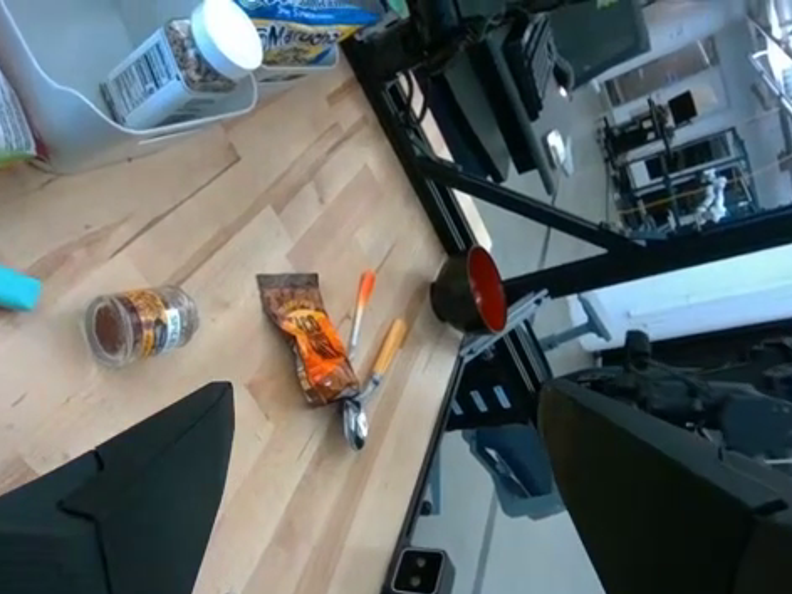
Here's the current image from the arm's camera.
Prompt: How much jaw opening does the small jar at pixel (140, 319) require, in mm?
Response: Somewhere near 39 millimetres.

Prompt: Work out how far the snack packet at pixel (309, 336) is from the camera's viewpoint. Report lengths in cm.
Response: It's about 45.8 centimetres away.

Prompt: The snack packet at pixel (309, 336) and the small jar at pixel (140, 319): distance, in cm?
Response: Roughly 17.9 centimetres.

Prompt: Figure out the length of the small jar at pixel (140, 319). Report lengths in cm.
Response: My estimate is 6.4 centimetres.

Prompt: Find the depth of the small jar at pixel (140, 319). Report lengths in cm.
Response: Approximately 30.1 centimetres.

